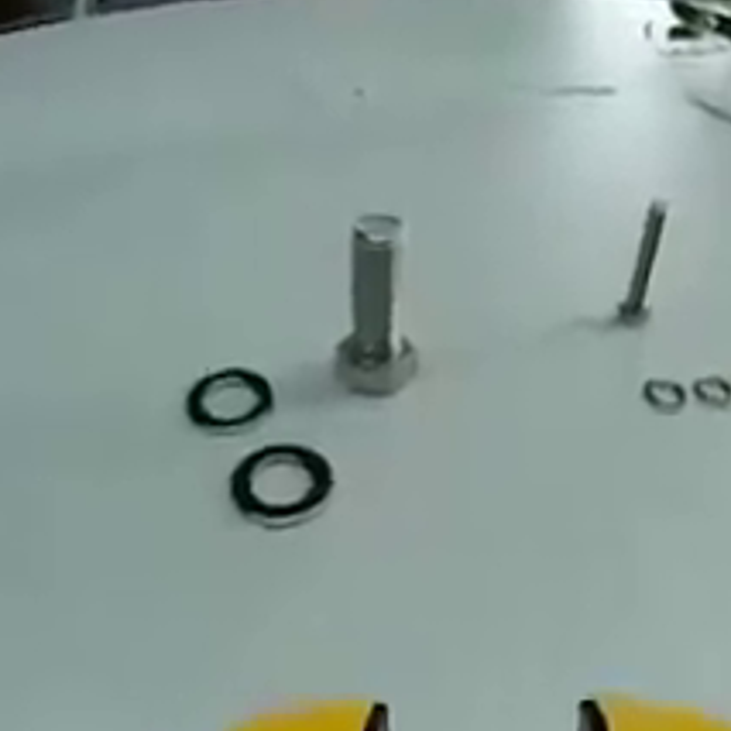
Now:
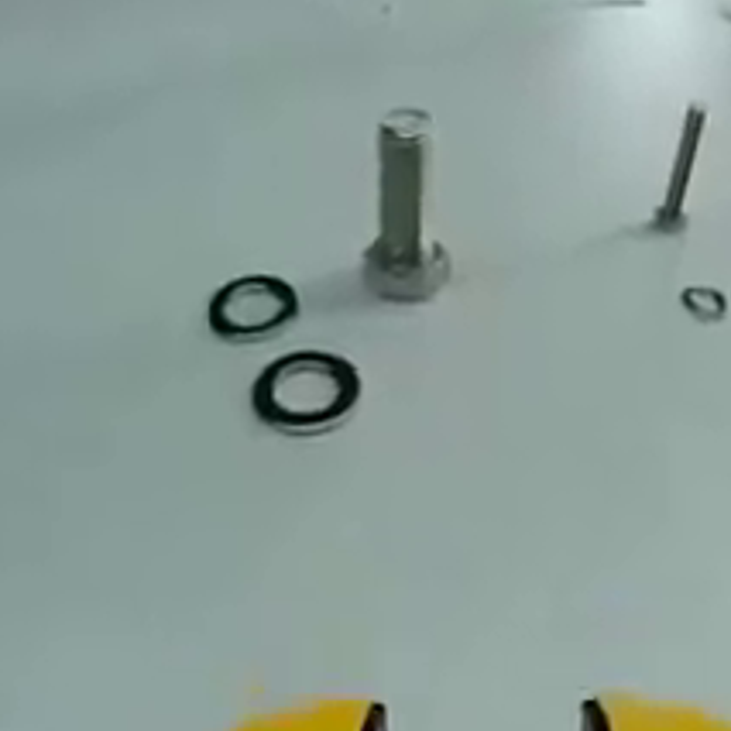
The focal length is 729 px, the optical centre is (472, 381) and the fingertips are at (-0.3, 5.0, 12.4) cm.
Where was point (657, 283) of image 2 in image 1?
[619, 376]
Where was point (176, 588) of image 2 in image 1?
[157, 667]
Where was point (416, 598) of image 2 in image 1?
[391, 678]
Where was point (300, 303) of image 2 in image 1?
[275, 397]
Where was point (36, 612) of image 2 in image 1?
[19, 683]
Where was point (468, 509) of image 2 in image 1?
[437, 596]
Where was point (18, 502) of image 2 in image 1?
[2, 578]
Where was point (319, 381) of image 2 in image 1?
[293, 474]
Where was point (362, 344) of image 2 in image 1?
[333, 438]
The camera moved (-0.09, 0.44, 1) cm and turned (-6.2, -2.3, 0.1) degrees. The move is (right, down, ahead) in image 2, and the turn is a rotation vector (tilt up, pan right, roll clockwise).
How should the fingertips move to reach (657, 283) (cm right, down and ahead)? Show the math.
In image 1: (619, 376)
Lens distortion: too large to triangulate
Depth by eye ≈ 29.4 cm
Right of the camera ≈ 7.7 cm
Down from the camera ≈ -4.1 cm
From the fingertips = (right, down, depth) − fingertips = (7.7, -4.1, 29.4) − (-0.3, 5.0, 12.4) = (8.0, -9.1, 17.0) cm
Is that point where the fingertips would close? no
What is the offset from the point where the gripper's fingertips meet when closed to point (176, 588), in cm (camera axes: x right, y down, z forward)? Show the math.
In image 1: (157, 667)
Lens distortion: too large to triangulate
Depth by eye ≈ 18.4 cm
Right of the camera ≈ -8.2 cm
Down from the camera ≈ 5.7 cm
From the fingertips = (right, down, depth) − fingertips = (-8.2, 5.7, 18.4) − (-0.3, 5.0, 12.4) = (-7.9, 0.7, 6.0) cm
Is that point where the fingertips would close? no
